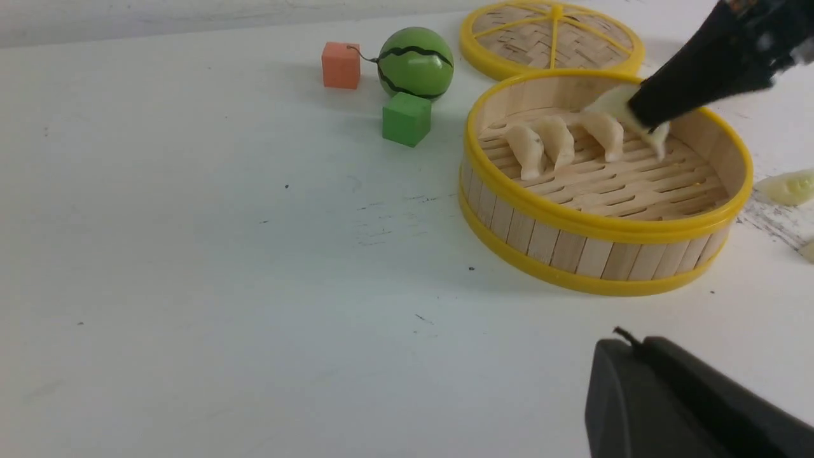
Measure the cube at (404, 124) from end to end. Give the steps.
True size ≈ 4.6 cm
Edge pixels: (399, 142), (413, 95)
Size in pixels = sqrt((413 - 399)^2 + (142 - 95)^2) = 49 px
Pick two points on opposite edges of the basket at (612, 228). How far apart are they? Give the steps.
True size ≈ 19.8 cm
Edge pixels: (463, 158), (741, 207)
Size in pixels = sqrt((741 - 463)^2 + (207 - 158)^2) = 282 px
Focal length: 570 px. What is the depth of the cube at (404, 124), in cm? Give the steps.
Distance = focal length * true size / size in pixels = 570 * 4.6 / 49 = 53.5 cm
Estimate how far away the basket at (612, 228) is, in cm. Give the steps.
Distance = focal length * true size / size in pixels = 570 * 19.8 / 282 = 40.0 cm
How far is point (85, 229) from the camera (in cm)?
44.4
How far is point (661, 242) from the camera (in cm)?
38.0
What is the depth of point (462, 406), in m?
0.344
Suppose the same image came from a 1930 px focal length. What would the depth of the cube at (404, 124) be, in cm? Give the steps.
Distance = focal length * true size / size in pixels = 1930 * 4.6 / 49 = 181.2 cm
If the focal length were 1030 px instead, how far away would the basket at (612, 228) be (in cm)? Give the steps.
Distance = focal length * true size / size in pixels = 1030 * 19.8 / 282 = 72.3 cm
